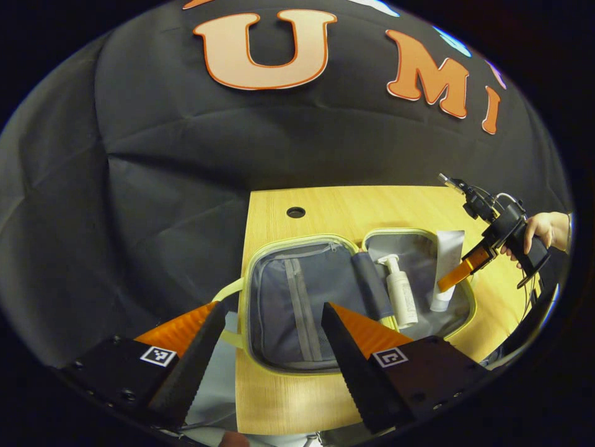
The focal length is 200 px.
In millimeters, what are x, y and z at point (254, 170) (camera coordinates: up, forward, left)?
(196, 609, 136)

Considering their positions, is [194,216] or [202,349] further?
[194,216]

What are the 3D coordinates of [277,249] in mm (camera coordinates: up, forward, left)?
(-64, 425, 42)

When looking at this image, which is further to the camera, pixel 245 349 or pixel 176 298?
pixel 176 298

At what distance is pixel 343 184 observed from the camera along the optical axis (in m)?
0.727

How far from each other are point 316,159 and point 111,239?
705mm

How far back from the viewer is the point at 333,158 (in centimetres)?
60.2

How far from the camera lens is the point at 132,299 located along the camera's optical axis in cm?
43.6

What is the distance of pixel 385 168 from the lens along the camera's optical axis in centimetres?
64.7

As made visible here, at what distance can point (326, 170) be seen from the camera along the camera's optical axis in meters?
0.647

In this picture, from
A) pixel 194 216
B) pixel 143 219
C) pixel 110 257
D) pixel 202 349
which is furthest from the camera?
pixel 194 216

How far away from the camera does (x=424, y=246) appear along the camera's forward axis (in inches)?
17.94

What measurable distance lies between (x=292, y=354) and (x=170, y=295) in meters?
0.669

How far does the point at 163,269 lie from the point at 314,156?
715 millimetres

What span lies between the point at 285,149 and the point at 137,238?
1.938 ft

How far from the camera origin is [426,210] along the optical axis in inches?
25.75

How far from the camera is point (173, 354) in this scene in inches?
2.24

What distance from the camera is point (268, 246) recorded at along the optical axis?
41.6cm

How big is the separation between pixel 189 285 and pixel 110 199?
0.518m

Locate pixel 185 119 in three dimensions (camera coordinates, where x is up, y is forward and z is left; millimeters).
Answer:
(322, 401, 288)

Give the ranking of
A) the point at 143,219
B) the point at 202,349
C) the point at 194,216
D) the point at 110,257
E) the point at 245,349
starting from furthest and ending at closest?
the point at 194,216
the point at 143,219
the point at 110,257
the point at 245,349
the point at 202,349

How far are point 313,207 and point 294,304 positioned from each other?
0.399 m

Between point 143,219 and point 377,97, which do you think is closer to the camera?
point 377,97
